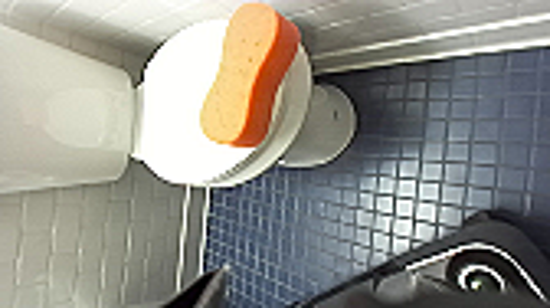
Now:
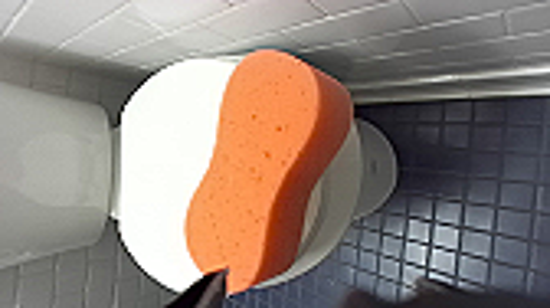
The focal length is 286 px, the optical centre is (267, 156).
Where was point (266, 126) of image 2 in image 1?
[249, 44]
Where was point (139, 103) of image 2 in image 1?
[160, 60]
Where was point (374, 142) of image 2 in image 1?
[338, 99]
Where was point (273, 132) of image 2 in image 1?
[253, 47]
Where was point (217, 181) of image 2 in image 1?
[221, 83]
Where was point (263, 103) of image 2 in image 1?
[248, 31]
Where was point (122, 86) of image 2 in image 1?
[138, 59]
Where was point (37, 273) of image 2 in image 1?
[69, 204]
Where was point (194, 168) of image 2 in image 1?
[203, 96]
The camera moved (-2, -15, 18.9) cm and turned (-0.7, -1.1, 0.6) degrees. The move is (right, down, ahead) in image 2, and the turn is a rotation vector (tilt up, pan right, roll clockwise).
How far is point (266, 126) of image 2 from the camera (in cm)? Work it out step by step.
In image 1: (249, 44)
Lens distortion: small
With the camera's turn undone = (249, 44) rotated by (0.7, 1.1, -0.6) degrees = (253, 40)
Parallax in y = 40 - 126 = -86 px
Pixels from centre = 40 - 156 = -116 px
Depth = (focal length × move down - pixels from centre × move ahead) / parallax = (286 × (-15) - (-116) × 18.9) / (-86) = (-4290 - (-2192.4)) / (-86) = -2097.6 / (-86) = 24.4 cm
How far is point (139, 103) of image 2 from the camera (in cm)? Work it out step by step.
In image 1: (160, 60)
Lens distortion: small
With the camera's turn undone = (160, 60) rotated by (0.7, 1.1, -0.6) degrees = (165, 58)
Parallax in y = 58 - 103 = -45 px
Pixels from centre = 58 - 156 = -98 px
Depth = (focal length × move down - pixels from centre × move ahead) / parallax = (286 × (-15) - (-98) × 18.9) / (-45) = (-4290 - (-1852.2)) / (-45) = -2437.8 / (-45) = 54.2 cm
